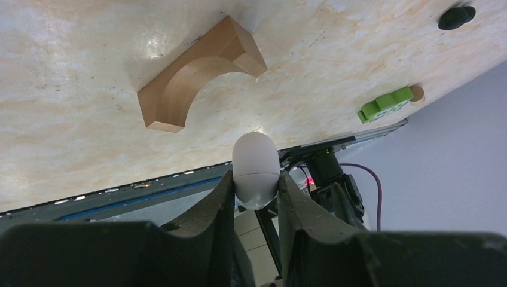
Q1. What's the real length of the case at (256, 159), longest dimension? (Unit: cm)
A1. About 4.0 centimetres.

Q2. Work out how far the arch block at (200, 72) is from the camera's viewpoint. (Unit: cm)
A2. About 15.0 centimetres.

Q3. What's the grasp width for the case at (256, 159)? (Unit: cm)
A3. About 2.4 centimetres.

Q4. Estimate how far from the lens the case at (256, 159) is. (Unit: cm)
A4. About 12.8 centimetres.

